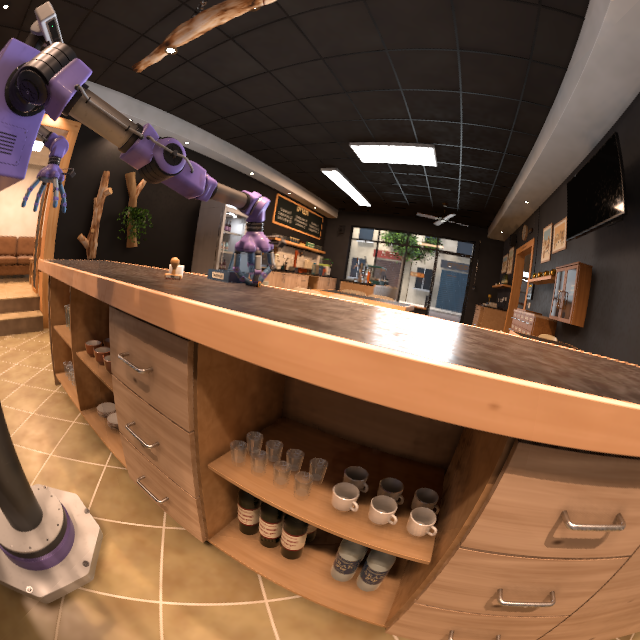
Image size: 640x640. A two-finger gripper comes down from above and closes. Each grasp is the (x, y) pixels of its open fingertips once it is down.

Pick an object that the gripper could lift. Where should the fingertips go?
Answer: [[366, 509], [387, 526]]

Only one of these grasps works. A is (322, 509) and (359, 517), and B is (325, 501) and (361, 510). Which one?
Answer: B

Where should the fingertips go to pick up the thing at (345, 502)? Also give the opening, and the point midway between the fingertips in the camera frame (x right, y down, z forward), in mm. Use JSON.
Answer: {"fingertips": [[327, 495], [360, 503]], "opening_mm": 80, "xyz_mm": [55, 419, 570]}

